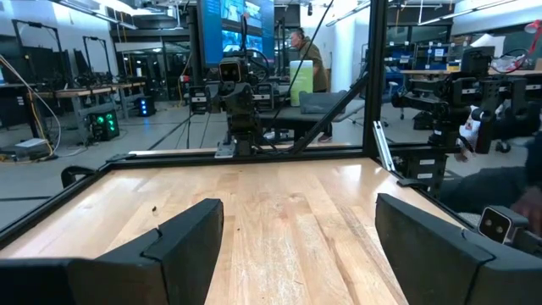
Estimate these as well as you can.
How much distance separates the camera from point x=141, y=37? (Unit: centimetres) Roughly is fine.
approx. 498 centimetres

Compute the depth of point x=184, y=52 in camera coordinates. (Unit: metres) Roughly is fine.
approx. 5.01 metres

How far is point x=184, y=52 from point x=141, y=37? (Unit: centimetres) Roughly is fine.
approx. 82 centimetres

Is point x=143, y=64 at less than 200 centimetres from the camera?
no

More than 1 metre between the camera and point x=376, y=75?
no

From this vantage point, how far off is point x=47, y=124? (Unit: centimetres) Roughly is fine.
approx. 408 centimetres

